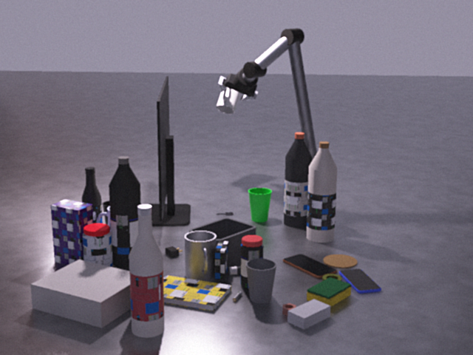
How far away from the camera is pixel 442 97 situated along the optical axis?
198.18 inches

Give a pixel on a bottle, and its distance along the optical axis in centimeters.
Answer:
[146,279], 153.8 centimeters

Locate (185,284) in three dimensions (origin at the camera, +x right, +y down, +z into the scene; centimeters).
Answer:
(-13.3, 28.1, 182.0)

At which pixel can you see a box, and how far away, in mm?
(69,229), 1945 mm

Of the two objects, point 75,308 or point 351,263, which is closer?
point 75,308

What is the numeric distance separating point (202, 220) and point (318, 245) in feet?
1.431

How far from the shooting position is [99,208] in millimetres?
2146

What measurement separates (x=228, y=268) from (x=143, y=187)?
89.7cm

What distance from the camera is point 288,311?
1.644m

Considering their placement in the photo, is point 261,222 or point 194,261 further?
point 261,222

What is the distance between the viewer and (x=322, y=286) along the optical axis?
177.5 centimetres

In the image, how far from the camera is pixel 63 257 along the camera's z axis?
198.2cm

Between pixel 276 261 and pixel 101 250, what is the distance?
503mm

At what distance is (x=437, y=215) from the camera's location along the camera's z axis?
95.83 inches

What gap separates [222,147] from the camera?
343.8 cm

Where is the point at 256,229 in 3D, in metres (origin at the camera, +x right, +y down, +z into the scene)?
(0.067, 0.172, 2.280)

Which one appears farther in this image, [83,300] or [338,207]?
[338,207]

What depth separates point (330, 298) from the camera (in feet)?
5.655

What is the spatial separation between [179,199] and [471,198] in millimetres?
1109
